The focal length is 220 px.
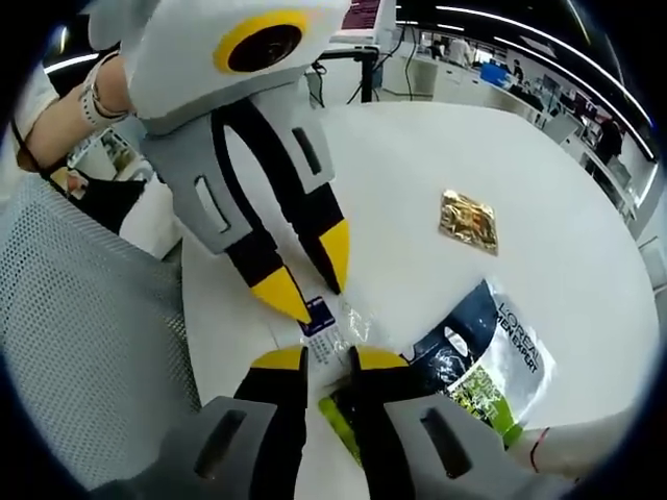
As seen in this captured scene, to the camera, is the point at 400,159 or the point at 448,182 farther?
the point at 400,159

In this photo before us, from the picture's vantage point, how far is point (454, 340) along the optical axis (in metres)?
0.12

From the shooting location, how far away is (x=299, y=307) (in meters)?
0.12

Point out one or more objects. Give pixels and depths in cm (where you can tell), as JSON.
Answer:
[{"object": "dark pouch", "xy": [500, 344], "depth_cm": 11.0}, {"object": "gold foil sachet", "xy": [467, 221], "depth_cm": 18.2}, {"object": "mesh chair", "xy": [83, 333]}]

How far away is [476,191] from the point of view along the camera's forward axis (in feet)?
0.69

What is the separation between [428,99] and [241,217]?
3.72 meters

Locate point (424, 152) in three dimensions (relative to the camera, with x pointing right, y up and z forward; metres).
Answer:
(0.126, 0.132, 0.256)

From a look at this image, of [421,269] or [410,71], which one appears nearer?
[421,269]

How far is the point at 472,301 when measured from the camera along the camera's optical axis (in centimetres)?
13.4

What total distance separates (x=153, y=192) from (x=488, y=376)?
66.3cm

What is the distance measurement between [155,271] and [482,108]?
0.83 m

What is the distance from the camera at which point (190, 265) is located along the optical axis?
16.5 cm

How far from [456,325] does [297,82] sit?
17.2cm

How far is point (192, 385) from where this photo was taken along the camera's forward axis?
0.364ft

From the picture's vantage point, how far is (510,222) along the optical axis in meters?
0.18

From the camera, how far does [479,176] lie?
22.8 centimetres

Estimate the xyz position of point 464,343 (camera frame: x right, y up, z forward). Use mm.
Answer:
(87, -60, 116)

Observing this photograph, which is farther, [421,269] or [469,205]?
[469,205]
